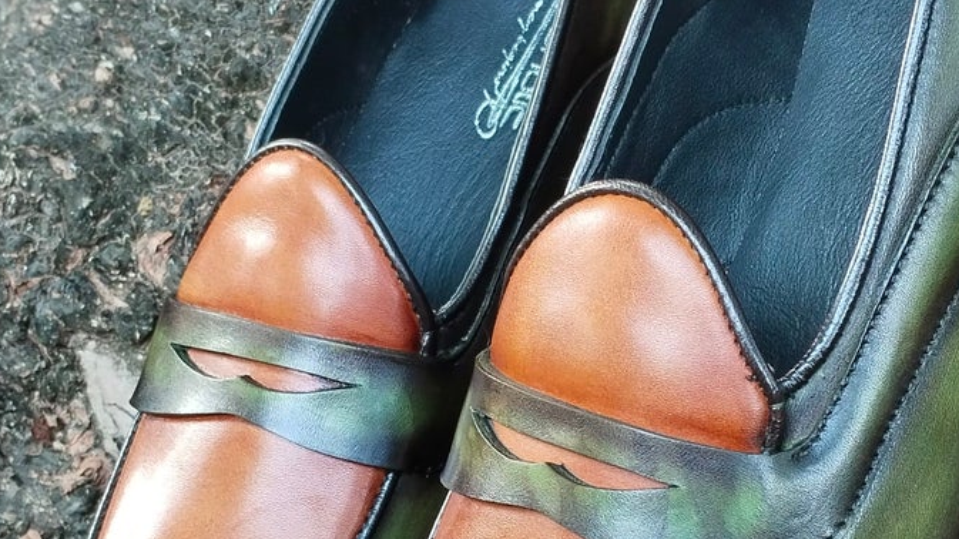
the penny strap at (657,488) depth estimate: 0.456 m.
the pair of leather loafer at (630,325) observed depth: 0.461 m.
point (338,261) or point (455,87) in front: Point (338,261).
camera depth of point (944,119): 0.468 m.
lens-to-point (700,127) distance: 0.538 m.
